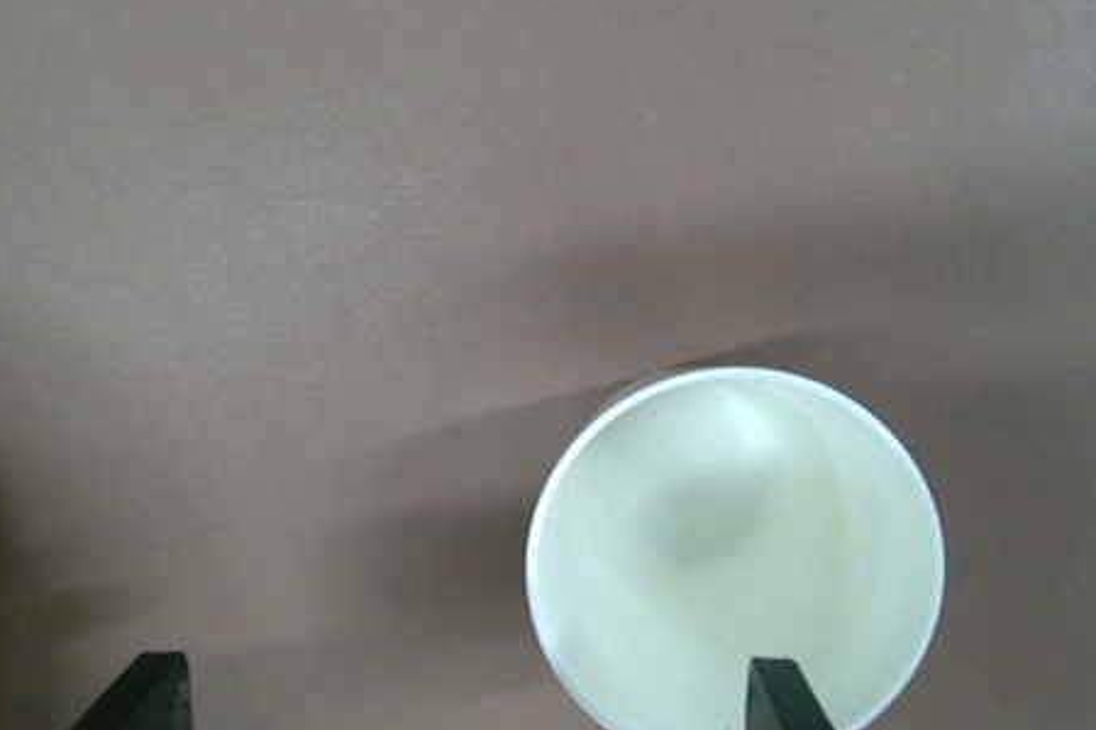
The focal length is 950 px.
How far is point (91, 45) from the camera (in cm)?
25.2
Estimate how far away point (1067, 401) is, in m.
0.251
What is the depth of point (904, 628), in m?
0.179
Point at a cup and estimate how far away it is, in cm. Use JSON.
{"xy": [733, 513], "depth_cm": 25.4}
